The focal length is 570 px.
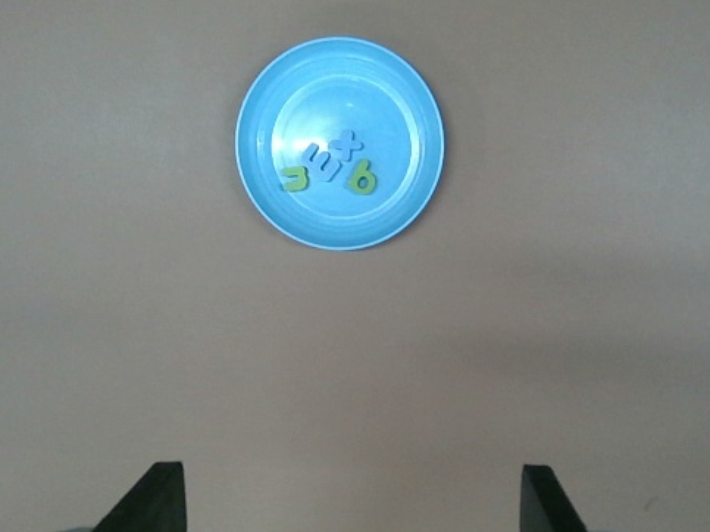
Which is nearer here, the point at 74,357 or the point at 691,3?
the point at 691,3

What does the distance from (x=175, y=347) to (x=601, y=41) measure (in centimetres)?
53.0

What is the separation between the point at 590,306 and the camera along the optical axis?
0.58 meters

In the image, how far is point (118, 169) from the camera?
0.59 meters

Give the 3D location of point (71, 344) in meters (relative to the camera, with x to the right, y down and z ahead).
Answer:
(-0.299, 0.084, 0.614)

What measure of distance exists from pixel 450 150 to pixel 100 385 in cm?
44.3

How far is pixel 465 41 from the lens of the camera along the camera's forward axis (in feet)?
1.81

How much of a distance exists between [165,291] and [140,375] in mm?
96

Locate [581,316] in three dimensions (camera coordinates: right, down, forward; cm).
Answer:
(23.7, 5.3, 58.1)

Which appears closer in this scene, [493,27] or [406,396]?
[493,27]

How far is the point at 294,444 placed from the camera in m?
0.62

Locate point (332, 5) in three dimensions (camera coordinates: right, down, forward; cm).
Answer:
(-2.1, -25.1, 55.6)

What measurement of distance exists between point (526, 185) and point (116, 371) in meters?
0.47

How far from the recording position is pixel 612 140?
0.56 meters

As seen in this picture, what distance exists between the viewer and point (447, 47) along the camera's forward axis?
1.820 feet

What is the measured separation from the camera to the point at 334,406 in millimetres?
608

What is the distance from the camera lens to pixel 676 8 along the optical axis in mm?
538

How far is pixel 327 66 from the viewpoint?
55.2cm

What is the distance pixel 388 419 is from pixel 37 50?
51.1 cm

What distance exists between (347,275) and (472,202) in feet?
0.48

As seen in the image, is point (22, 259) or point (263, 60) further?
point (22, 259)
